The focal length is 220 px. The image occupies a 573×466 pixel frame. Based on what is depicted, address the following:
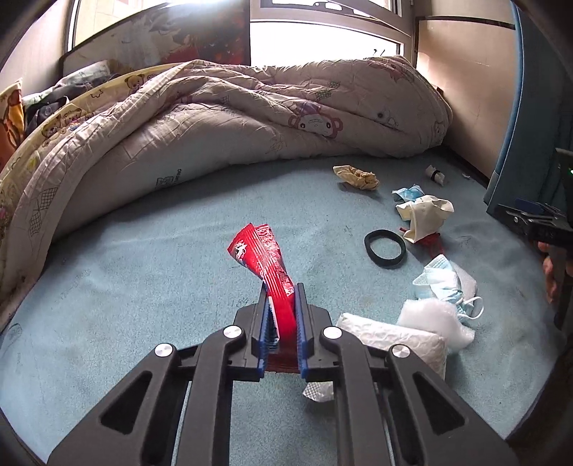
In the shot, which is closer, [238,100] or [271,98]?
[238,100]

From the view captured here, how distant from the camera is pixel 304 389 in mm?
127

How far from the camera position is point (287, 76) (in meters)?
0.437

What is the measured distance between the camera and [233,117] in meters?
0.325

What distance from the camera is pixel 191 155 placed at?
1.027 feet

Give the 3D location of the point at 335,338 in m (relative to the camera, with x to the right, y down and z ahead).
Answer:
(0.019, 0.037, 0.075)

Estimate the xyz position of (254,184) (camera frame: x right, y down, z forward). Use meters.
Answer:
(-0.048, -0.087, 0.348)

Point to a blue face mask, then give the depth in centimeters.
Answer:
[443, 283], 15.9 centimeters

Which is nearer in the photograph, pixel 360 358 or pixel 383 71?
pixel 360 358

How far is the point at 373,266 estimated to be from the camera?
21.6 centimetres

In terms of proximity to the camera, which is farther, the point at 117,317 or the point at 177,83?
the point at 177,83

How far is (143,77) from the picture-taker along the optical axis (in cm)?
29.1

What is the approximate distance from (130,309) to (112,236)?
5.62 inches

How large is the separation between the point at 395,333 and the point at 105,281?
28.6cm

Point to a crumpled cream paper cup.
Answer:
(424,214)

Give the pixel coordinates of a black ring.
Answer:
(384, 248)

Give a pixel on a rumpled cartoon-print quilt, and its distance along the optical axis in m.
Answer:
[222,118], 0.316 m

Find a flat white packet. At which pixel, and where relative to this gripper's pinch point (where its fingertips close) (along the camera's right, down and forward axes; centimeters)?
[394,340], offset (6.9, 2.8, -1.6)

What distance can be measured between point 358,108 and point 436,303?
40.1 cm

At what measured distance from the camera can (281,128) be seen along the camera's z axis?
0.374 m

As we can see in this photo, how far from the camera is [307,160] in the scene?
1.399 ft

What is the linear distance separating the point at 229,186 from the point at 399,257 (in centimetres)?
26.9

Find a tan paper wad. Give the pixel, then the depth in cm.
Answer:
[358, 176], 32.9 cm
